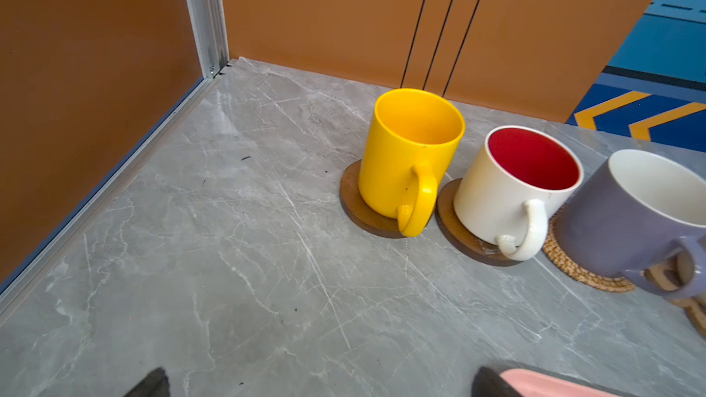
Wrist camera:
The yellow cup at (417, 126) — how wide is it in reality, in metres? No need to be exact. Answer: Around 0.07 metres across.
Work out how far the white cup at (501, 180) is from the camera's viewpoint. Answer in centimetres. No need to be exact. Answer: Roughly 27 centimetres from the viewpoint.
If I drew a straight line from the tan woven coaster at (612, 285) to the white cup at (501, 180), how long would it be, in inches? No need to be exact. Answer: Just about 7 inches.
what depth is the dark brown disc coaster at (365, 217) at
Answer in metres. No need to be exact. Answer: The camera is 0.33 metres from the dark brown disc coaster at (365, 217).
